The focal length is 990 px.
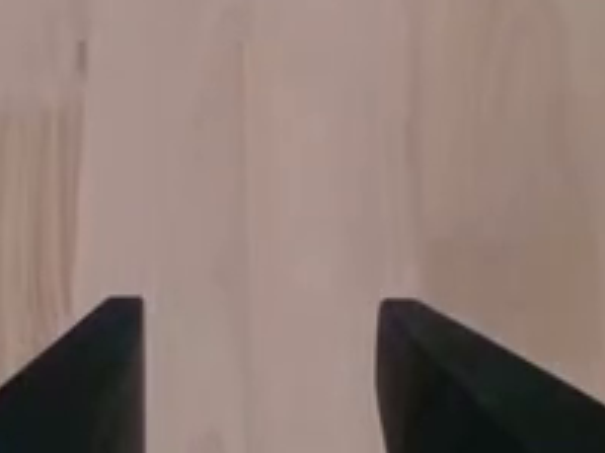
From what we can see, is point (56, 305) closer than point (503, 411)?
No

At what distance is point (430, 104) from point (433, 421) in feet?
0.67

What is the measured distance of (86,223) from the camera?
0.27 metres

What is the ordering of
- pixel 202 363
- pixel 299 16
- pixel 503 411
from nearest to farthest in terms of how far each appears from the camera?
pixel 503 411, pixel 202 363, pixel 299 16

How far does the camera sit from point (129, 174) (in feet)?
0.91

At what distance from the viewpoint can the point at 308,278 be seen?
0.27 meters

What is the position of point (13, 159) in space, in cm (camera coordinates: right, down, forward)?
(-8.4, -1.9, 27.8)

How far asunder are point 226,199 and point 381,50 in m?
0.07

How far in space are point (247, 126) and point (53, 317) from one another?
77 mm

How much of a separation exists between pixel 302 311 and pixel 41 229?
0.250 ft

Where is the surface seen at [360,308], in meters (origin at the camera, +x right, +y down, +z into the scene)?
(0.014, 0.022, 0.268)

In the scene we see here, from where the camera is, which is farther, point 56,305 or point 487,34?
point 487,34

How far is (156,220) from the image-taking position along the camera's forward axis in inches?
10.77

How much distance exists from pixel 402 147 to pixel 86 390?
0.697 feet

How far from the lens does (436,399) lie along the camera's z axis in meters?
0.09

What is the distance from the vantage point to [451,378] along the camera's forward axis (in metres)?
0.09

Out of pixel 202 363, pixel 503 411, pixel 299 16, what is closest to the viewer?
pixel 503 411

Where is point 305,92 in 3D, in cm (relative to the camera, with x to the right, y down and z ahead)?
(0.0, -3.9, 28.8)

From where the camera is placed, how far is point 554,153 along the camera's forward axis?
0.28 m

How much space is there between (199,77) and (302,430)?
4.14 inches

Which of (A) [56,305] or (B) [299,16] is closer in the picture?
(A) [56,305]

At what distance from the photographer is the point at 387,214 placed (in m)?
0.28

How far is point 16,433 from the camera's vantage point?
71mm
